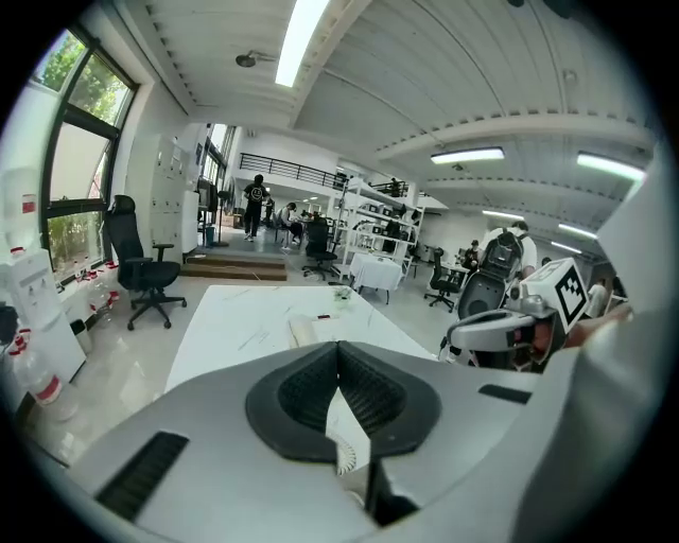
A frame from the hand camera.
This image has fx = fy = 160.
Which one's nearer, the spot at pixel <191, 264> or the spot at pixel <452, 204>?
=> spot at pixel <191, 264>
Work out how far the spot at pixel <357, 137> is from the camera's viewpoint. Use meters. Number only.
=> 2.67
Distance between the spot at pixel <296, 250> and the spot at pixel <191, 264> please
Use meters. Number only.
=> 2.22
